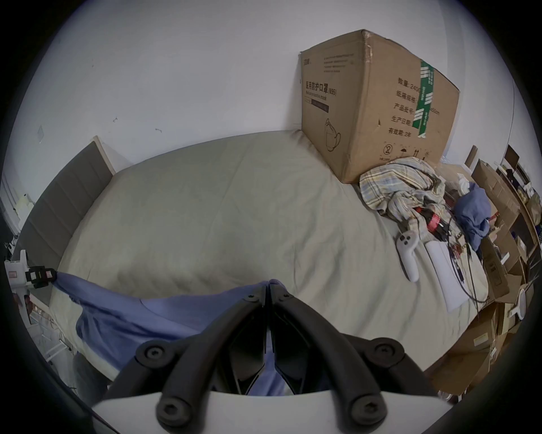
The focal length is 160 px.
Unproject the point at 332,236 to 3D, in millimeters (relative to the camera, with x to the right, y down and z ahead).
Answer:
(149, 45, 372)

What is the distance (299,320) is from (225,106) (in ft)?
3.368

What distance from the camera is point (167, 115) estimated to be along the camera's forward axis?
0.725 meters

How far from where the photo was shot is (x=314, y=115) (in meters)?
0.650

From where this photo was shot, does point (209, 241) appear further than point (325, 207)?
No

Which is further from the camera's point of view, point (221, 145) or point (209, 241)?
point (221, 145)

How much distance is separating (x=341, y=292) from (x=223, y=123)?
3.331 ft

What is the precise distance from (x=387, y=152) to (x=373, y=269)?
387mm

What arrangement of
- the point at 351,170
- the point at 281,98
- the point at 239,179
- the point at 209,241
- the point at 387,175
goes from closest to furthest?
the point at 209,241 → the point at 387,175 → the point at 351,170 → the point at 239,179 → the point at 281,98

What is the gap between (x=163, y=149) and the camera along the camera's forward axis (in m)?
0.885

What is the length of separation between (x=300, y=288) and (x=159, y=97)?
1.176m

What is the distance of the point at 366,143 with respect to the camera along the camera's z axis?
0.398 meters

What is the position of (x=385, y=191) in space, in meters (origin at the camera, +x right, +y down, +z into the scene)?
(0.343, -0.078, 0.397)

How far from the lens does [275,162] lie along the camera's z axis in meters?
0.624

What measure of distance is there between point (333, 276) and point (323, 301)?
59mm

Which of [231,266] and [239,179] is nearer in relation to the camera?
[231,266]

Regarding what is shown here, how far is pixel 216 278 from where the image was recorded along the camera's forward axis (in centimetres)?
31.8

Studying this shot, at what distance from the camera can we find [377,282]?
0.280 metres

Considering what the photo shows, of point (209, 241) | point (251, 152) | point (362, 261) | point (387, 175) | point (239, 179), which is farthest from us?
point (251, 152)

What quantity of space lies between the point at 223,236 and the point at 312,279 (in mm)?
237

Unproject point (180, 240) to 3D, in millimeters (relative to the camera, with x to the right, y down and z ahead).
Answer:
(-246, 62, 389)

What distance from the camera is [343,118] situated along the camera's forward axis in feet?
1.363

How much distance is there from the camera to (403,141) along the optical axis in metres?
0.379
